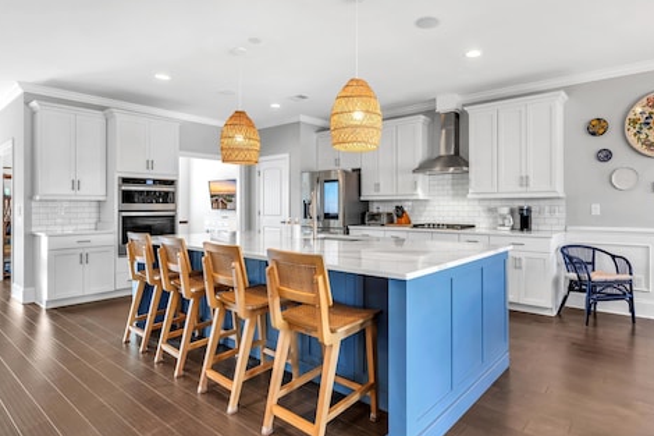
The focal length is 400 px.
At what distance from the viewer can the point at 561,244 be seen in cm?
437

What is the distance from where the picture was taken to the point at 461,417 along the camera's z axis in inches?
88.1

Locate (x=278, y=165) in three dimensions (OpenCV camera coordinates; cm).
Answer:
(-80, -93, 709)

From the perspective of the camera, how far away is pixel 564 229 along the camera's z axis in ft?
14.6

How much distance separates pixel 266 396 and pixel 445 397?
45.4 inches

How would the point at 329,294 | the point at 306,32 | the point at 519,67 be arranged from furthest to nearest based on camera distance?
the point at 519,67 > the point at 306,32 > the point at 329,294

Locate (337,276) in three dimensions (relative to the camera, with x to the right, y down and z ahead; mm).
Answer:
(80, 370, 2558)

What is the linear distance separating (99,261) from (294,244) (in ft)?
12.1

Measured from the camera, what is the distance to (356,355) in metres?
2.47

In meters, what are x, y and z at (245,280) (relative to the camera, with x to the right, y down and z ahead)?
(-0.48, 0.38, 2.48)

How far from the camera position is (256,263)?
10.3 ft

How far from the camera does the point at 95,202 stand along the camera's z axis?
6.02 m

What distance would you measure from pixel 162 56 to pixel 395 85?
8.56 feet

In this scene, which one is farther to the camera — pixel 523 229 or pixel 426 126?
pixel 426 126

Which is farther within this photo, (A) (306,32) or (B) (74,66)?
(B) (74,66)

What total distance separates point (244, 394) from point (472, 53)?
358 centimetres

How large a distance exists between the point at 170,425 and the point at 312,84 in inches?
154

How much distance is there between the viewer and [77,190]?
218 inches

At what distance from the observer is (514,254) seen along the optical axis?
14.2ft

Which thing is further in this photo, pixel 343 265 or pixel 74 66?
pixel 74 66

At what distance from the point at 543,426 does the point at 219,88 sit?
4913 millimetres

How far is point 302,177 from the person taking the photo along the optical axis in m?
6.65

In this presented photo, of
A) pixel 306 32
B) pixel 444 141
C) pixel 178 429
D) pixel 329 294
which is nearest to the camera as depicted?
pixel 329 294
